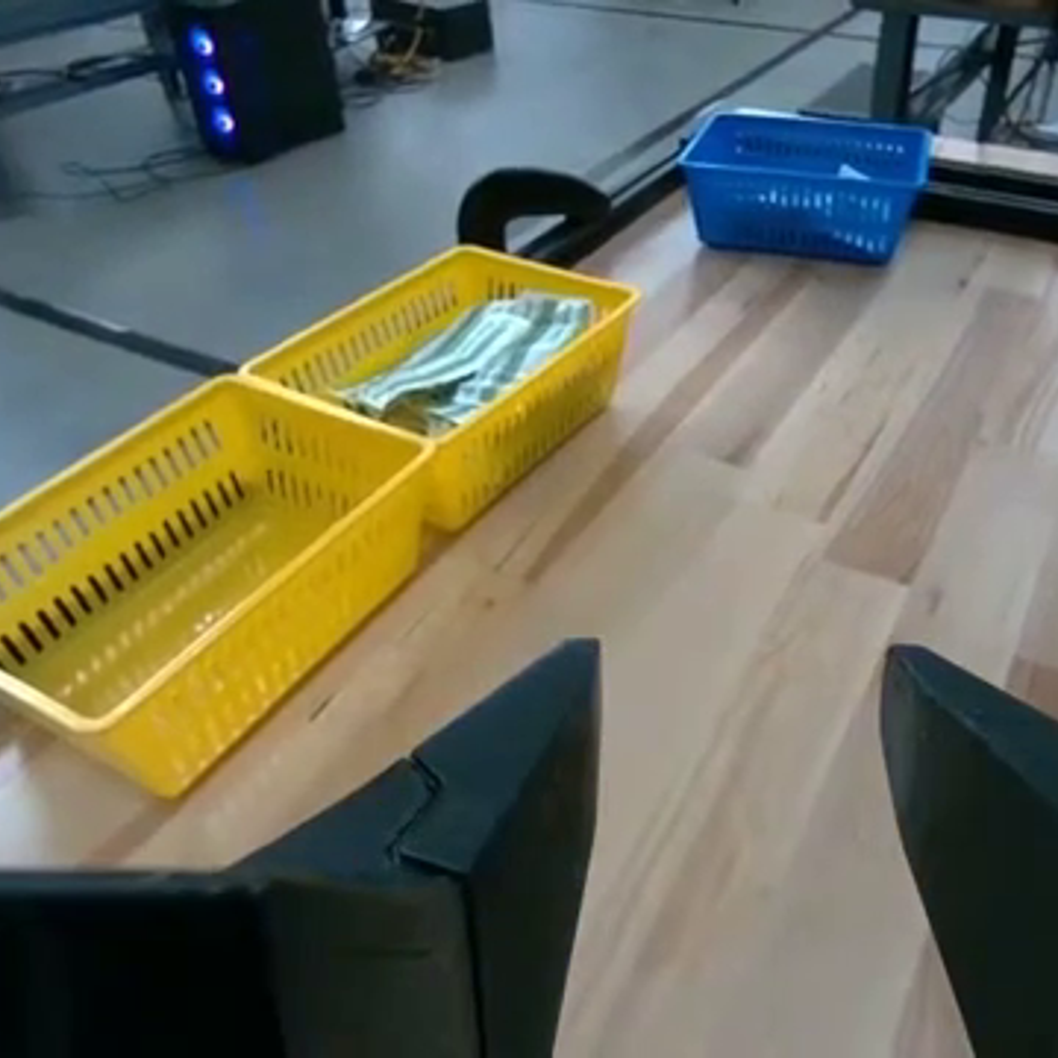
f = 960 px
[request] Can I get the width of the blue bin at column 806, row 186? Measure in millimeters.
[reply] About 141 millimeters
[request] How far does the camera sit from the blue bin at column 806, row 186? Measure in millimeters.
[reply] About 591 millimeters
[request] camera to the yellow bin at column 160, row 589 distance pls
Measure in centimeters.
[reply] About 37.6 centimeters
